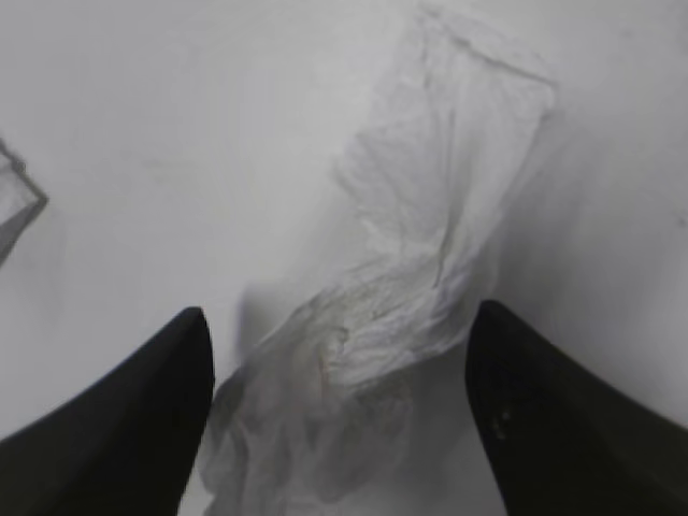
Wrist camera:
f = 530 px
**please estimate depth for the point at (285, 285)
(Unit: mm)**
The depth is 135 millimetres.

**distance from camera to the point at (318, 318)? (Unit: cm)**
The depth is 13.2 centimetres.

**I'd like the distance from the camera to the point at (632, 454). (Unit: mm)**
The depth is 66 millimetres.

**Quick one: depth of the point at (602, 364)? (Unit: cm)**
The depth is 12.8 centimetres.

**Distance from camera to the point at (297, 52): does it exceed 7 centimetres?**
Yep

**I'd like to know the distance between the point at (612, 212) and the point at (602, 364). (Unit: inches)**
Estimated: 1.5 inches.

